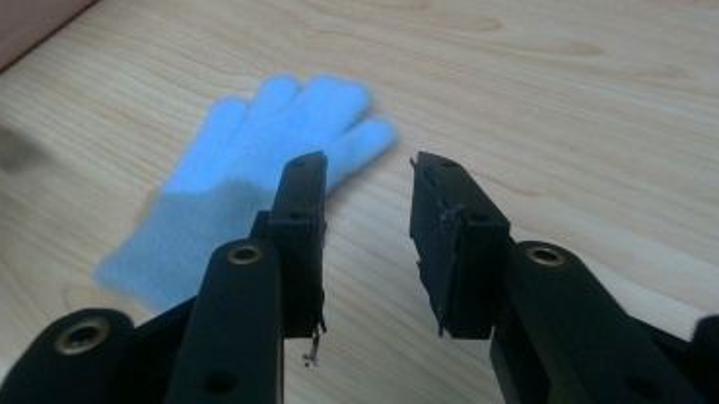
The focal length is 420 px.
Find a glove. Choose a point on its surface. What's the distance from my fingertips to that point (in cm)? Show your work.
Where the fingertips would meet: pixel (360, 203), depth ≈ 11.2 cm
Glove: pixel (247, 179), depth ≈ 17.0 cm
Forward = object depth - fingertip depth = 17.0 - 11.2 = 5.8 cm
Right of the fingertips ≈ -4.1 cm
Down from the fingertips ≈ -0.5 cm
Straight-line distance = sqrt(forward^2 + right^2 + down^2) = sqrt(5.8^2 + (-4.1)^2 + (-0.5)^2) = 7.1 cm
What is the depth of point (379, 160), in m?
0.187
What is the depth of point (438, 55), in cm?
21.8
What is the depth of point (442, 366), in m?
0.140
